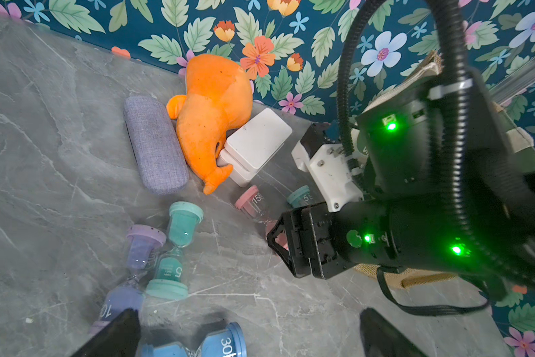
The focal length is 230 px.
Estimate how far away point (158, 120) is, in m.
0.324
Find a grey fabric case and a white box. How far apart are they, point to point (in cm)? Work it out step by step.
Grey fabric case: at (154, 146), depth ≈ 30.1 cm
White box: at (256, 143), depth ≈ 36.4 cm
Offset across the image ≈ 13.6 cm
Depth offset = 36.4 − 30.1 = 6.3 cm
Total distance = √(offset across the image² + depth offset²) = √(13.6² + 6.3²) = 15.0 cm
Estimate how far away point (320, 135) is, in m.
0.239
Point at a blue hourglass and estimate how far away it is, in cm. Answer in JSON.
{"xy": [193, 355], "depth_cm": 22.8}
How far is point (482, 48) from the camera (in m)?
0.477
